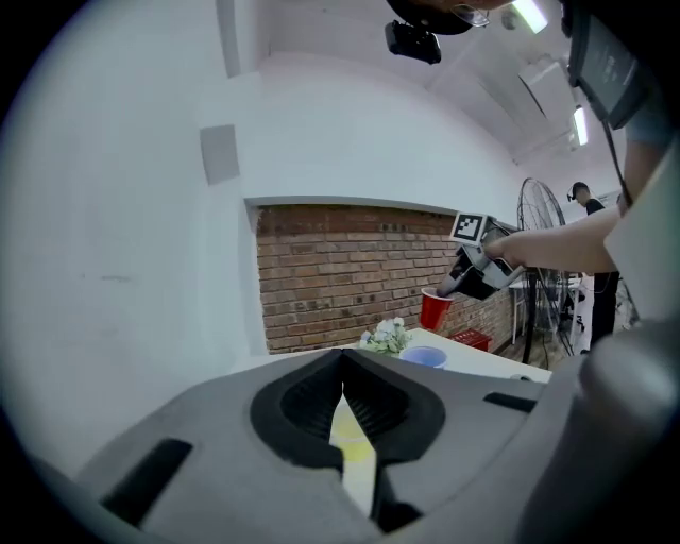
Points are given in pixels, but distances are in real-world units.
How far is it from point (259, 141) over to point (317, 320)?

Roughly 95.3 centimeters.

Which has the lower depth value, point (317, 320) or point (458, 236)?

Point (458, 236).

Give me the direct distance from point (474, 193) to point (298, 252).

Roughly 143.9 centimeters.

Now find how far point (304, 196) is from point (458, 236).

Roughly 63.6 centimeters.

